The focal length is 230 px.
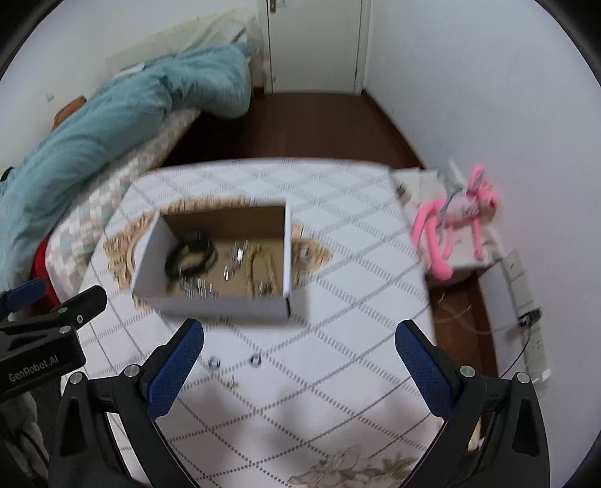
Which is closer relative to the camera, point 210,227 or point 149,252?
point 149,252

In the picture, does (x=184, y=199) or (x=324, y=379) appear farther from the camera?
(x=184, y=199)

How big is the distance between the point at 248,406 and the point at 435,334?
69.6 centimetres

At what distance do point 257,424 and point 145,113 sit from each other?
707 millimetres

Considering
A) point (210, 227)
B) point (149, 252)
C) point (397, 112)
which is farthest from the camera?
point (397, 112)

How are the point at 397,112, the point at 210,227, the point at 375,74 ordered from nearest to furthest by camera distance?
the point at 210,227
the point at 397,112
the point at 375,74

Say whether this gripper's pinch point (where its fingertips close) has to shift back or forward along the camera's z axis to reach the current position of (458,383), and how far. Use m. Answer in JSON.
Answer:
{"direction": "back", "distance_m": 0.074}

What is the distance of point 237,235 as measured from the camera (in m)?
0.314

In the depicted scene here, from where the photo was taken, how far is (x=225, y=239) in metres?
0.319

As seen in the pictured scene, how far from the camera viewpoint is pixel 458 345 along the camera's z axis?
62.5 cm

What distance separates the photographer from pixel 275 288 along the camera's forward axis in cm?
27.9

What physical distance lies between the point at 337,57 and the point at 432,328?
2.232 m

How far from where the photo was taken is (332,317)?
267 millimetres

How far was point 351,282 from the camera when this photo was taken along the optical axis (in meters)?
0.292

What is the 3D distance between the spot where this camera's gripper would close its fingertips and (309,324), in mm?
141

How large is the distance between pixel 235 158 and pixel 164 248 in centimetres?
105.3

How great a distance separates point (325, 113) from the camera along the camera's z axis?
152.0cm

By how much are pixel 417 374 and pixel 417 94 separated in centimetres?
138.1

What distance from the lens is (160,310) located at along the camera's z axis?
251 millimetres

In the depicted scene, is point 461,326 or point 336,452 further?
point 461,326

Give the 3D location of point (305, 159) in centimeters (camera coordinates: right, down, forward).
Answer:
(3.3, -51.3, 116.7)

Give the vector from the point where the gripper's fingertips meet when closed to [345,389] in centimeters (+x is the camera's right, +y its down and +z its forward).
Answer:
(5.0, 11.1, 9.1)

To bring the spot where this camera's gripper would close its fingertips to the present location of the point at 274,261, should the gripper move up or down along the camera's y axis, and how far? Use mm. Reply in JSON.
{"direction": "up", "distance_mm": 29}

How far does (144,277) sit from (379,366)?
0.294 meters

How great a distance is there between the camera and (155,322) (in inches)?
10.16

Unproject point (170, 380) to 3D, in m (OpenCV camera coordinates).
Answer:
(-0.048, 0.047, 0.068)

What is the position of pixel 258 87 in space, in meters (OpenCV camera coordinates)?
(-0.388, -1.601, 1.760)
